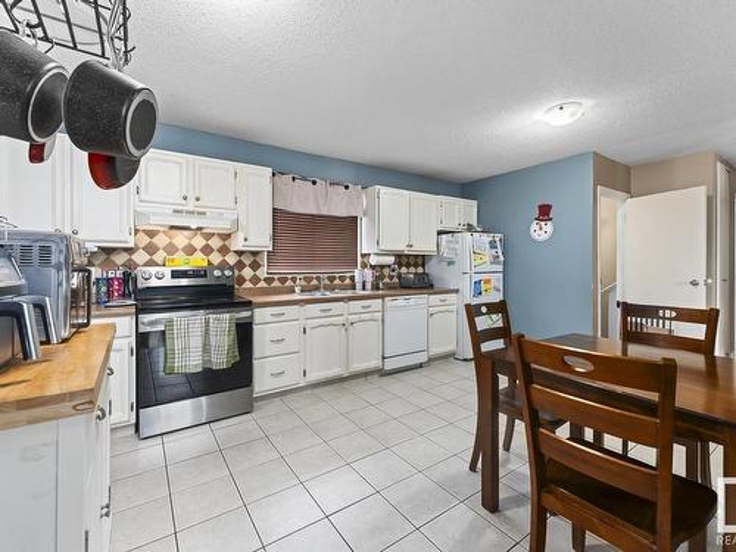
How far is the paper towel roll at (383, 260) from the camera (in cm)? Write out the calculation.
Endpoints: (368, 259), (395, 259)
Real size ~ 32.7 cm
Size in pixels = 395 - 368 = 27 px
Focal length ~ 350 px
Distance = focal length * real size / size in pixels = 350 * 32.7 / 27 = 423.9 cm
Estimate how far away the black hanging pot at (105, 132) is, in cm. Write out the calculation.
Endpoints: (102, 64), (102, 189)
Real size ~ 28.3 cm
Size in pixels = 189 - 64 = 125 px
Distance = focal length * real size / size in pixels = 350 * 28.3 / 125 = 79.2 cm
